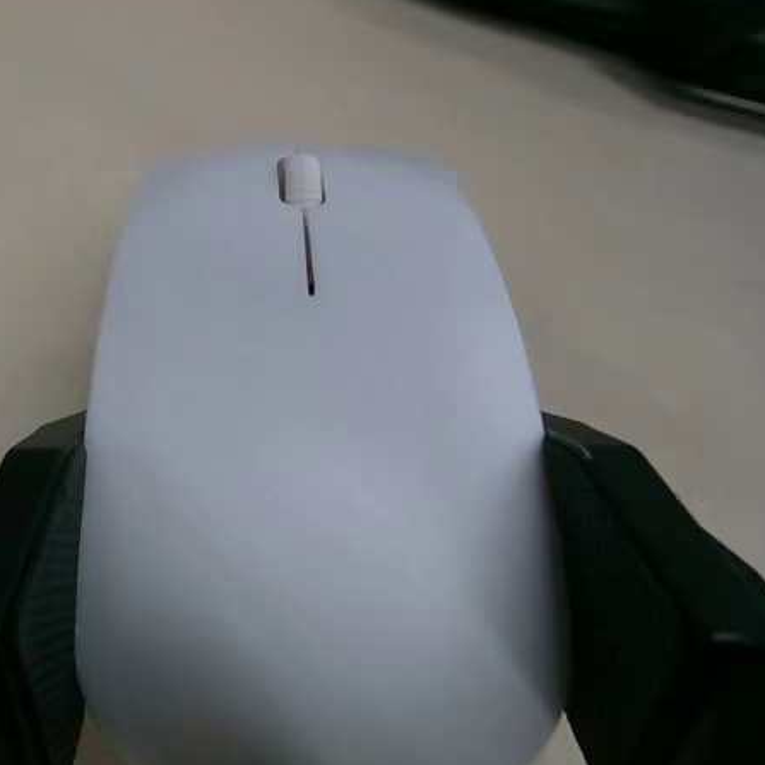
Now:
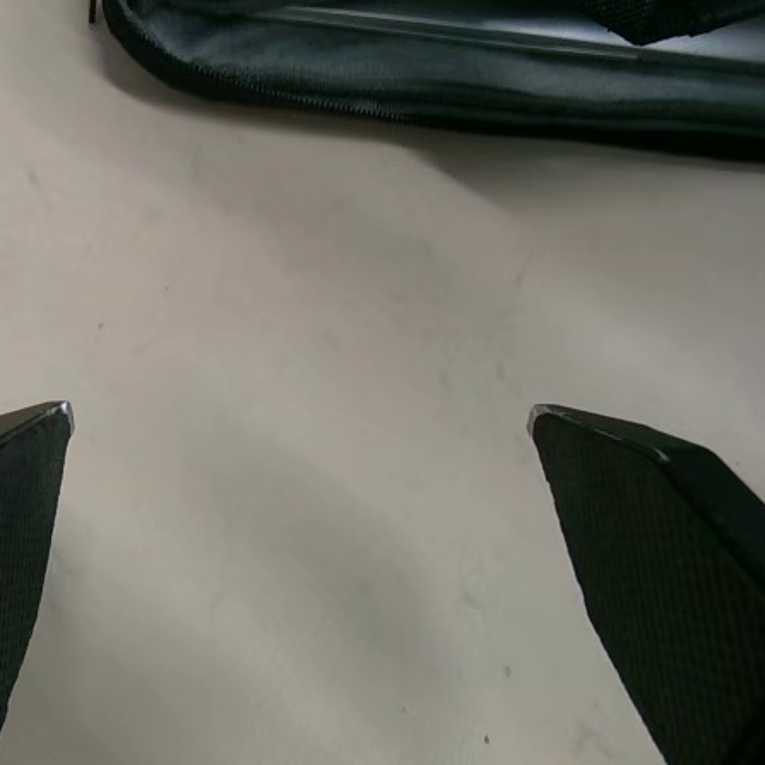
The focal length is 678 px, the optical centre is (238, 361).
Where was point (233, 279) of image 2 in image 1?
hidden
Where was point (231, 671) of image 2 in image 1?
out of view
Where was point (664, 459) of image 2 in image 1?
on the gripper
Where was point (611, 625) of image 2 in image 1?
on the gripper
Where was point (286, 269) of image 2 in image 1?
hidden
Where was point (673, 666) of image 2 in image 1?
on the gripper
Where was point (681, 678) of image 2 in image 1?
on the gripper
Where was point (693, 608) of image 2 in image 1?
on the gripper
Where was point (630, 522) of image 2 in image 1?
on the gripper
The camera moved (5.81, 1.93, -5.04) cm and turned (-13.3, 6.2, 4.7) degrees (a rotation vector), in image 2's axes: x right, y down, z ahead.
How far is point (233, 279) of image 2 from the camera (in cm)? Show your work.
In image 1: hidden, so can't triangulate
Depth by eye ~ 17.8 cm
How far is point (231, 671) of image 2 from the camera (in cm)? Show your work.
In image 1: out of view, so can't triangulate
Depth by eye ~ 12.8 cm
